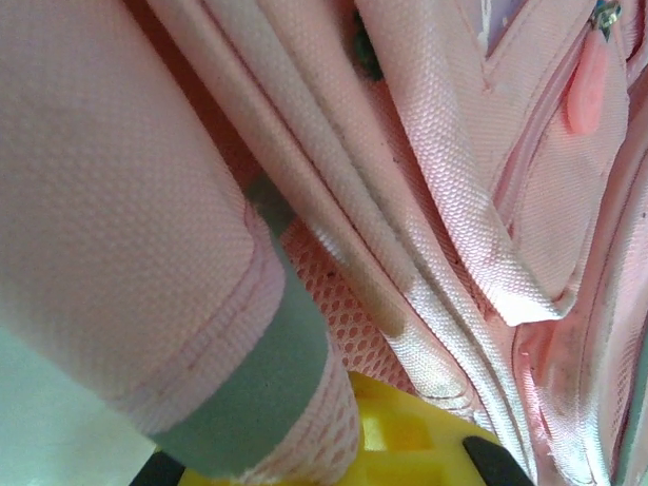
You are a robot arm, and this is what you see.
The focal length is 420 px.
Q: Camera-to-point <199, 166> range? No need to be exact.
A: 6 cm
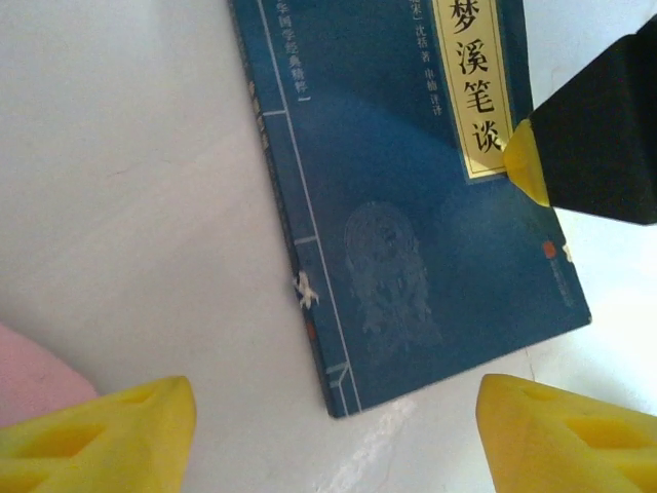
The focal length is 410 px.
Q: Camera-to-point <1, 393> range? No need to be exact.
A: 12 cm
